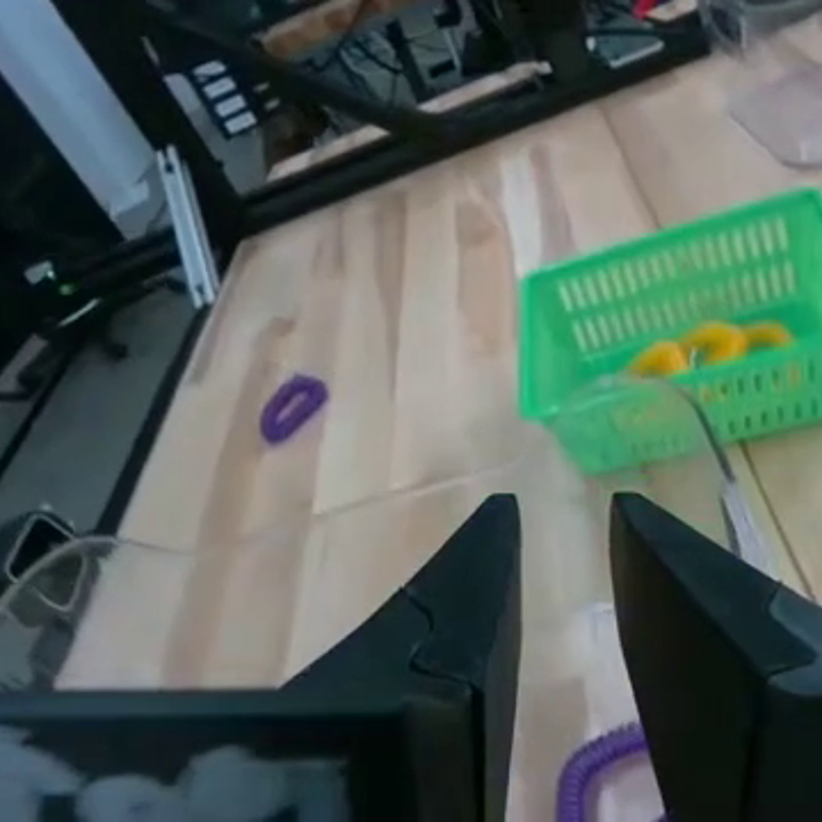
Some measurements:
Judged from the camera's view, is the sentence 'the purple spring keychain is not on the gripper's right' true or false? Return JSON.
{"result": "true"}
Which way would a fan aimed from the purple coil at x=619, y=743 at the purple spring keychain push the air, left or right as seen by the camera? Return JSON.
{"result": "left"}
First claim: the purple spring keychain is nearer the camera than the purple coil. Second claim: the purple coil is nearer the camera than the purple spring keychain. Which is true, the second claim or the first claim? Return JSON.
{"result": "the second claim"}
If every pixel's y were replaced by height minus y, which side would the purple coil land on, left or right? Return JSON.
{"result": "right"}
Reading the photo row by row from the bottom, which of the purple spring keychain or the purple coil would you reach first? Return JSON.
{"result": "the purple coil"}
If a printer prints this photo starting from its top edge, which of the purple coil or the purple spring keychain gets printed first? Return JSON.
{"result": "the purple spring keychain"}
